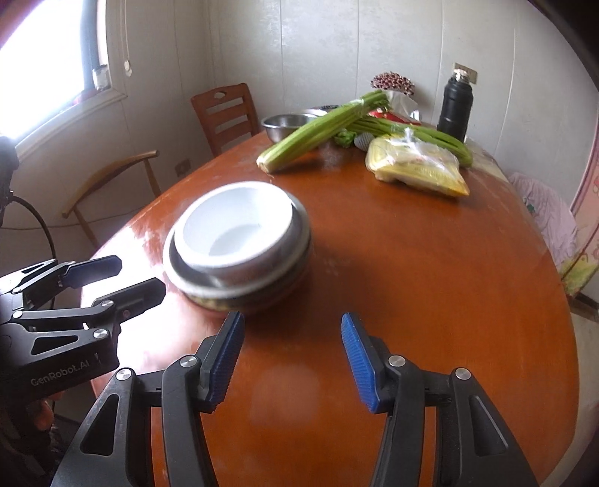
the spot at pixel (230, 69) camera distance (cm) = 99.3
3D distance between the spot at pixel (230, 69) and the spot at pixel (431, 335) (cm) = 152.5
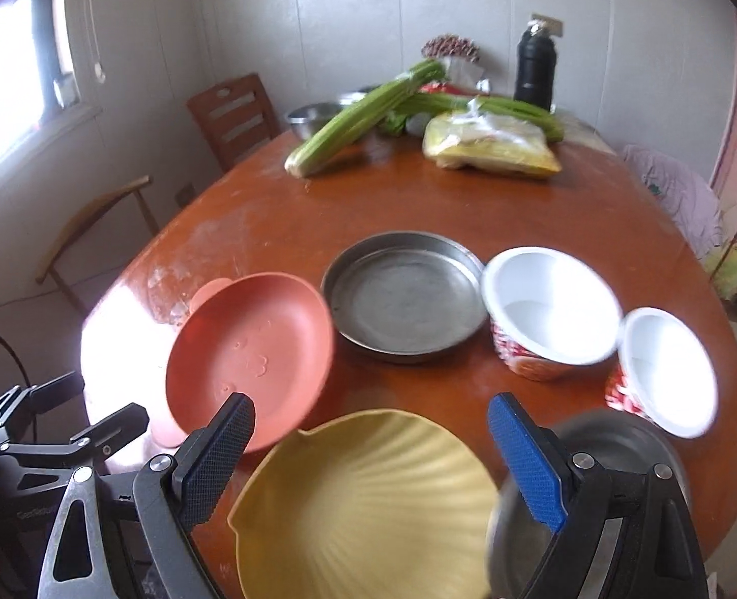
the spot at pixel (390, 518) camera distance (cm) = 14.6
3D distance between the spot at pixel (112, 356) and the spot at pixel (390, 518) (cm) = 30.9
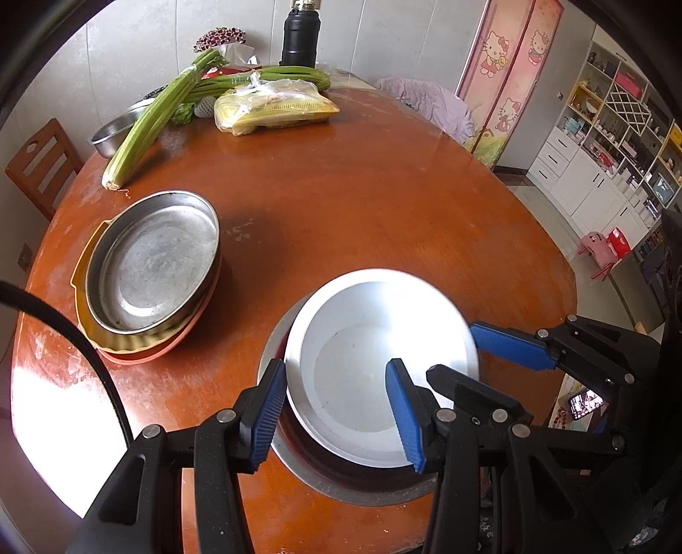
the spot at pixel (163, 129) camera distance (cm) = 38.0
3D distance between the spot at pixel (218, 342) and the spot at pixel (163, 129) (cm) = 52.3
